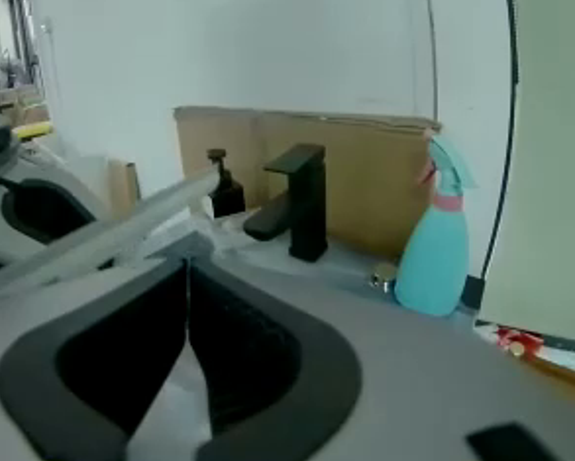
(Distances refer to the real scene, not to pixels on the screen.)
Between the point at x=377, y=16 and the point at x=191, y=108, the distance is 0.474 m.
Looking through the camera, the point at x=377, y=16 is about 0.352 m away.
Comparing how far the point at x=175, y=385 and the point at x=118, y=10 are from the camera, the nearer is the point at x=175, y=385.
